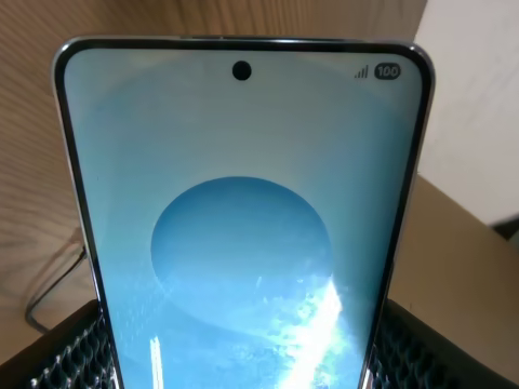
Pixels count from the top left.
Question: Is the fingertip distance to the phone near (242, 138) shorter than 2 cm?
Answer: No.

